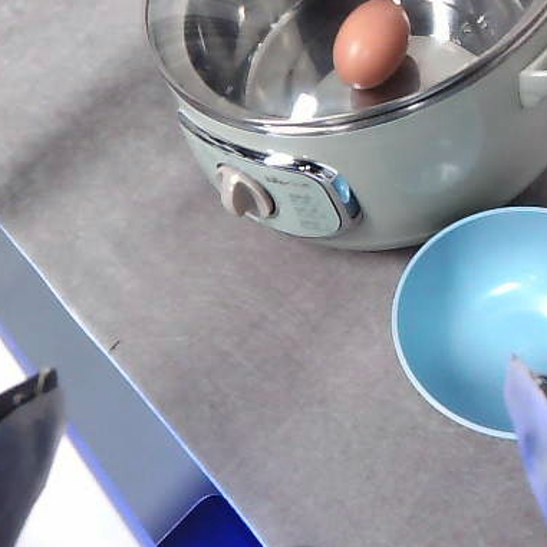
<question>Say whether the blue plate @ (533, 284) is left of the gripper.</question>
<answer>no</answer>
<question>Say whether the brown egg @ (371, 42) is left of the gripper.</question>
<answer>no</answer>
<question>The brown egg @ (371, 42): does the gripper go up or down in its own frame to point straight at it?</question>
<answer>up</answer>
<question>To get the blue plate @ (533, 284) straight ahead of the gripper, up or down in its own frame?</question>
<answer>down</answer>
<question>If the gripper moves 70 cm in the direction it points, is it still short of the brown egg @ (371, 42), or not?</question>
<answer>no</answer>
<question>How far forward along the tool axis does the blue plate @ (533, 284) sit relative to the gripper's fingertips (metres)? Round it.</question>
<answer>approx. 0.21 m</answer>
